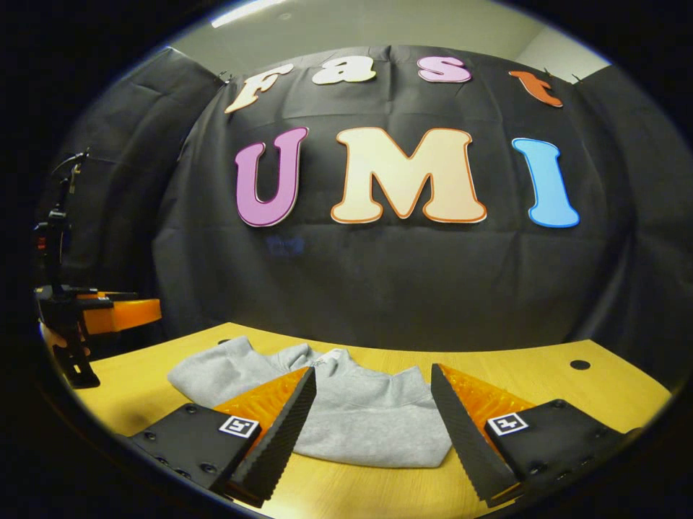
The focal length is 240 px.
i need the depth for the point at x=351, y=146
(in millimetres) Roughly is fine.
546

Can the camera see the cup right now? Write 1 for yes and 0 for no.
0

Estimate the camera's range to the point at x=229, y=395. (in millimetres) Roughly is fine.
284

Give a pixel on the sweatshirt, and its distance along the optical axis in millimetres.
x=353, y=421, 254 millimeters

